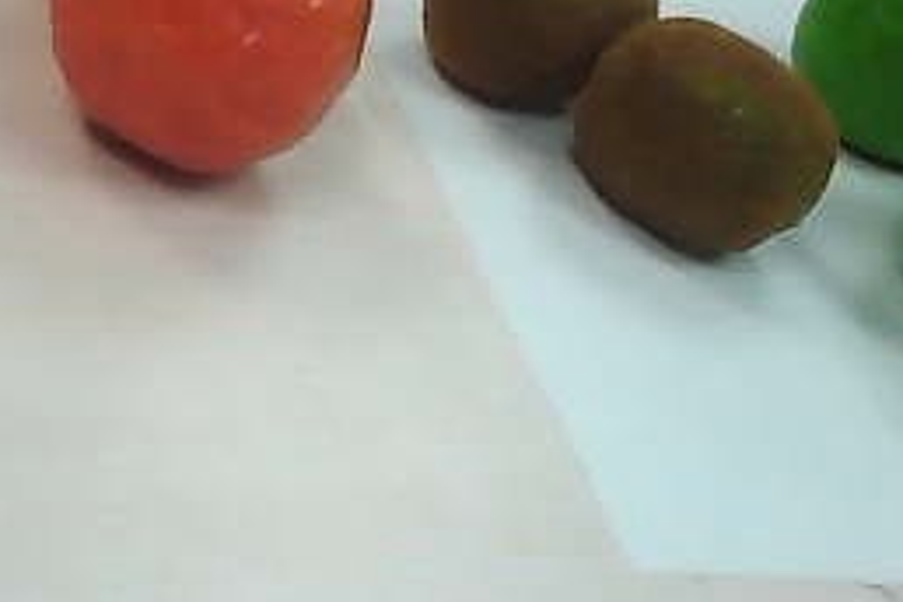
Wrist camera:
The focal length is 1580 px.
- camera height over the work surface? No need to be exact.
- 21 cm
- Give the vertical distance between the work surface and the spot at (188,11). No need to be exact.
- 5 cm
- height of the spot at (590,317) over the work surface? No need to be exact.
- 0 cm
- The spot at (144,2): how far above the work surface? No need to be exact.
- 5 cm
